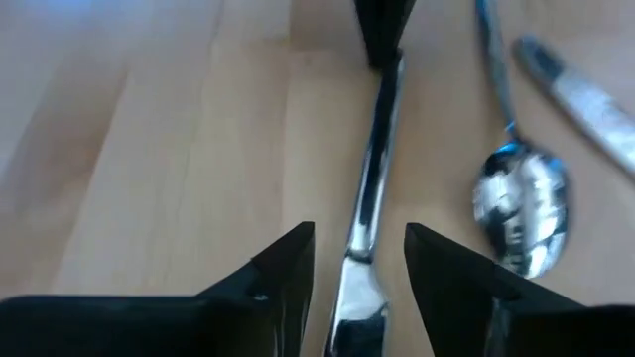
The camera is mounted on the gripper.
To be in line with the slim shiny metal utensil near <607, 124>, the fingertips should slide 4.9 inches to the right.
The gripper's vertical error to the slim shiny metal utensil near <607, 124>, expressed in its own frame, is 1.2 inches up.
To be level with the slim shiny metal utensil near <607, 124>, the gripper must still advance 2.1 inches.
